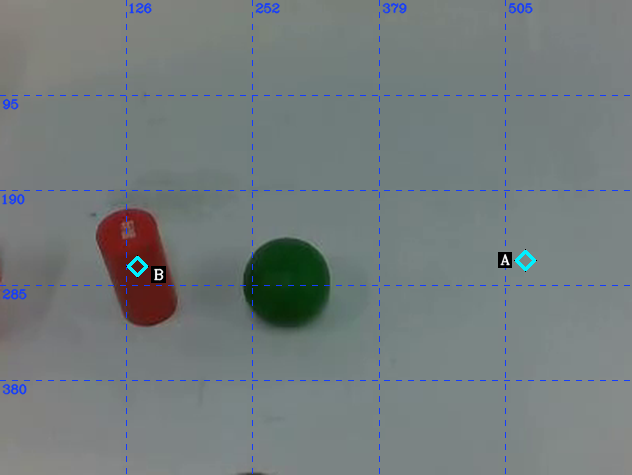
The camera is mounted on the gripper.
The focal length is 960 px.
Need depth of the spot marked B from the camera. About 45 centimeters.
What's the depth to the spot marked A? About 50 centimeters.
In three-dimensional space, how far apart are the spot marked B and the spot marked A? About 20 centimeters.
